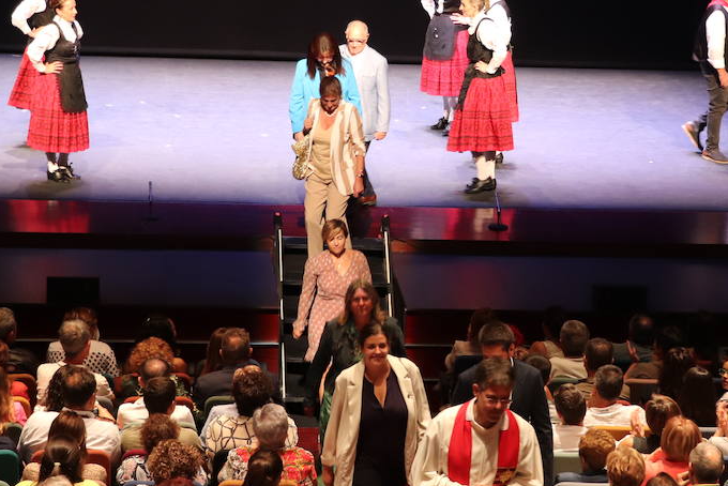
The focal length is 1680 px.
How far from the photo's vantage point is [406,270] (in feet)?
32.5

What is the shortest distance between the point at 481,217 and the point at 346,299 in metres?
3.53

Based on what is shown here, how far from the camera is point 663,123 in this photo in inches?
528

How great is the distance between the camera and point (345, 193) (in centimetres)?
894

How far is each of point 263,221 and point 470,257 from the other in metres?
1.25

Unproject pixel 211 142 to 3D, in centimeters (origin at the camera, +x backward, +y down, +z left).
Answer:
(-1216, -72, 110)

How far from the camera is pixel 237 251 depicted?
9.78 m

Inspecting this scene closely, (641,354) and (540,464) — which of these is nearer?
(540,464)

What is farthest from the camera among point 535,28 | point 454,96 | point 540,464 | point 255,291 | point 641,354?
point 535,28

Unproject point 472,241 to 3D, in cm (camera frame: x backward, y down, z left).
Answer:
(-969, -1, -63)

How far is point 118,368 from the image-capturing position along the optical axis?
8062 millimetres

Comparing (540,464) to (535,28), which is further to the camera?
(535,28)

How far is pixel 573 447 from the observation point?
21.7 feet

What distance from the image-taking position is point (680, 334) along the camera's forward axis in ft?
26.0

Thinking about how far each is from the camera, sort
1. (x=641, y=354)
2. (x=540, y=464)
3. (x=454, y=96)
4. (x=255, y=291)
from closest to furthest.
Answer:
(x=540, y=464)
(x=641, y=354)
(x=255, y=291)
(x=454, y=96)

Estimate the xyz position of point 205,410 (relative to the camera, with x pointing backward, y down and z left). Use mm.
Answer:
(-6940, 692, 656)

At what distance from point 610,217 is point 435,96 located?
447 cm

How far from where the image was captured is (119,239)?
9635 millimetres

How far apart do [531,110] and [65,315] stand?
6163 mm

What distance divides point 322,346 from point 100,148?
536 centimetres

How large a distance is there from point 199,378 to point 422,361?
226cm

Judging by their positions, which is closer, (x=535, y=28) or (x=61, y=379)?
(x=61, y=379)

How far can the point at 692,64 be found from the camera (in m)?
16.0
